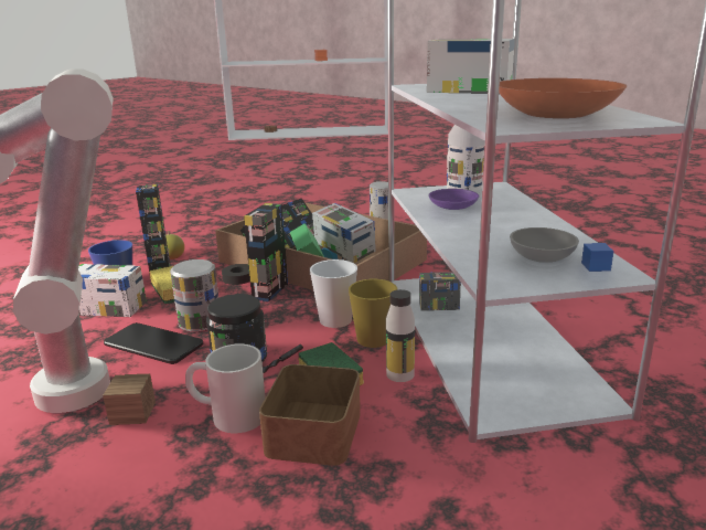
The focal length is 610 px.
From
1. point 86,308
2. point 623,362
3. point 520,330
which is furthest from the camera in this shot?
point 86,308

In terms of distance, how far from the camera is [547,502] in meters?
0.67

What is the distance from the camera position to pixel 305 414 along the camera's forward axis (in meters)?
0.83

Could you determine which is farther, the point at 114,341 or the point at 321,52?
the point at 321,52

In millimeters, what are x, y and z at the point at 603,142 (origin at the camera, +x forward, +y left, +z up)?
(2433, -1015, 493)

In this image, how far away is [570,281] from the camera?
2.433 ft

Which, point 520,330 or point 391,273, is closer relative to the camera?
point 520,330

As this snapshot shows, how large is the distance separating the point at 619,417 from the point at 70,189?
76.8 cm

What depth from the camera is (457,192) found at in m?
1.06

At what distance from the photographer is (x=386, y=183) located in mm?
1423

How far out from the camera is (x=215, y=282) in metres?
1.06

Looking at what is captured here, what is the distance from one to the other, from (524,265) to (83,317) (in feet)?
2.62

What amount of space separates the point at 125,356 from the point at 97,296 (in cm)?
17.6

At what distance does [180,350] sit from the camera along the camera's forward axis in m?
0.99

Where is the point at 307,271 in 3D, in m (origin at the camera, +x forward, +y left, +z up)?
(1.199, 0.090, -0.012)

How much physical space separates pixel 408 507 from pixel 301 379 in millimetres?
241

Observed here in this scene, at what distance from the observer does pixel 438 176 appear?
2.01 metres
